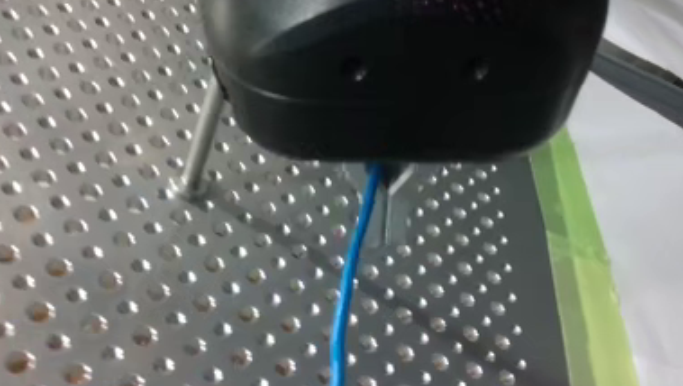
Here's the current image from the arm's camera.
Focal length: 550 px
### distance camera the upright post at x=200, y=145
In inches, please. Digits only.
9.7

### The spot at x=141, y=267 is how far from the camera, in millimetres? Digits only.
241

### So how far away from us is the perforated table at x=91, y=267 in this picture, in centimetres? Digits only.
23.1

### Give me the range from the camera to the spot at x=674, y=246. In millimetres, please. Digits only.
422

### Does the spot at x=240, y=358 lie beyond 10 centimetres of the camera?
Yes

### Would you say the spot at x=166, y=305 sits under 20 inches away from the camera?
Yes

